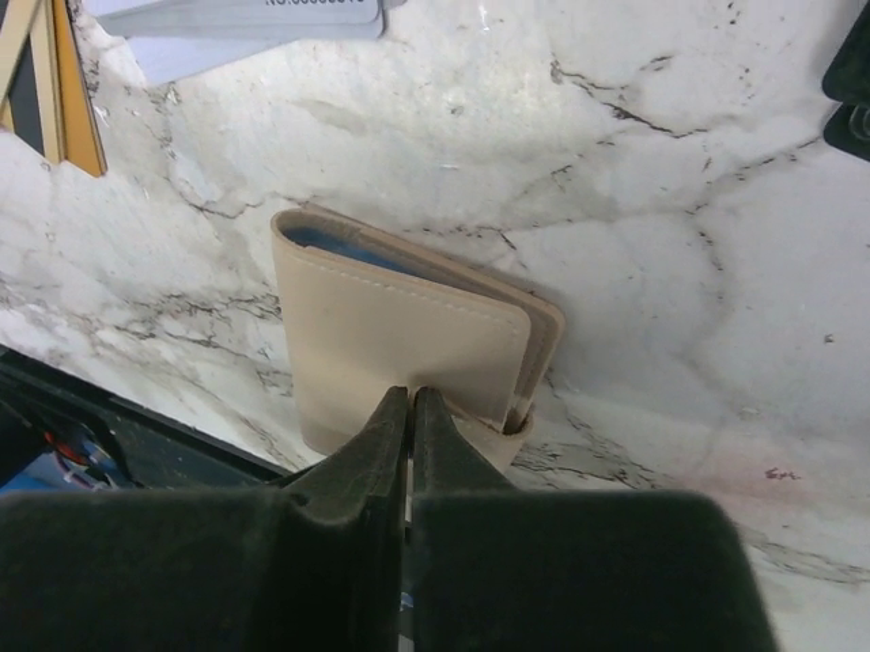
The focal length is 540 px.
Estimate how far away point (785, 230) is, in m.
0.097
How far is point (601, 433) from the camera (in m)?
0.152
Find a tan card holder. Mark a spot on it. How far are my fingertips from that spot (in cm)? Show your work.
Where the fingertips would meet: at (416, 399), depth ≈ 14.9 cm
Tan card holder: at (382, 313), depth ≈ 13.9 cm
Ahead = object depth - fingertip depth = 13.9 - 14.9 = -1.0 cm
Right of the fingertips ≈ -0.9 cm
Down from the fingertips ≈ -2.4 cm
Total distance = sqrt(ahead^2 + right^2 + down^2) = sqrt((-1.0)^2 + (-0.9)^2 + (-2.4)^2) = 2.8 cm
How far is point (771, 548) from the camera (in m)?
0.150
